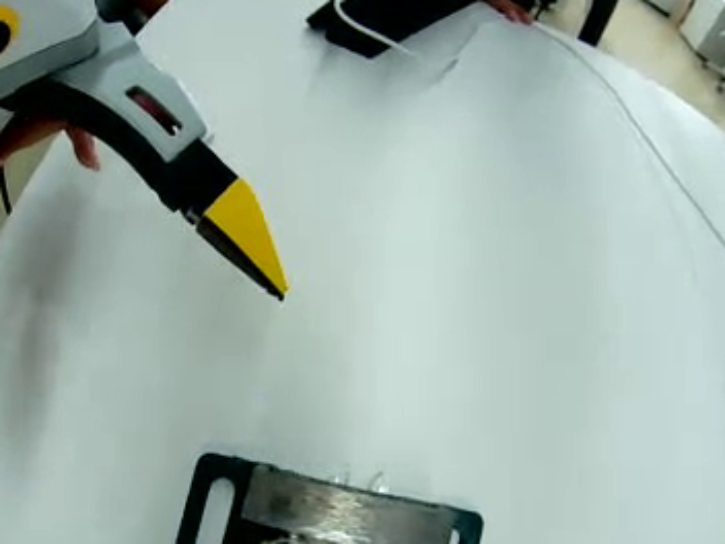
How much farther than the spot at (262, 477) is the spot at (540, 277) from the camera in meters? Return JSON.
Answer: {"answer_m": 0.113}
When you look at this picture and think about how far things are from the camera, which would you say is nearer, the spot at (499, 299) or the spot at (79, 479)? Return JSON.
Answer: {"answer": "spot at (79, 479)"}
How far apart are the spot at (56, 223) and the spot at (262, 477) in real space, point to point in meters? Return JSON.
Answer: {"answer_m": 0.210}
How distant is the spot at (499, 299) from the spot at (540, 277) in meters? Return JSON.
Answer: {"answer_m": 0.037}
So how far away from us is the spot at (534, 293) in this picture in meters? Return JSON.
Answer: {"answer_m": 0.247}
How far from the camera would you say the spot at (56, 223) is in meters? Return JSON.
Answer: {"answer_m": 0.227}
i need the depth for the spot at (361, 392)
Give it in meters. Return JSON.
Answer: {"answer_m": 0.204}
